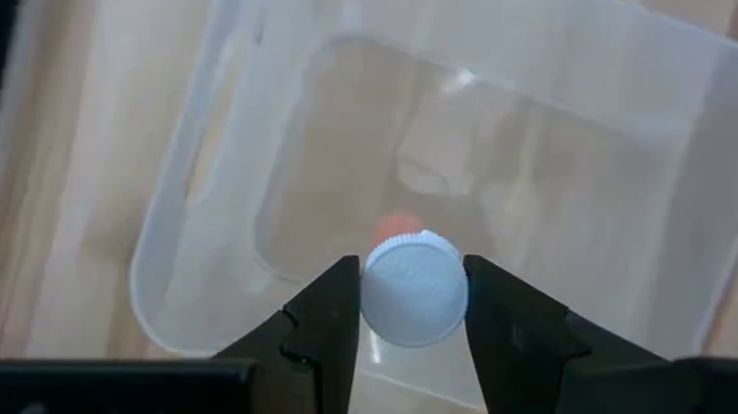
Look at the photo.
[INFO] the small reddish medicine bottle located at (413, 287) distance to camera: 9.9 cm
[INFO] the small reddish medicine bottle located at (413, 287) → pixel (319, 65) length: 13.3 cm
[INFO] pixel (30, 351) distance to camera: 20.6 cm
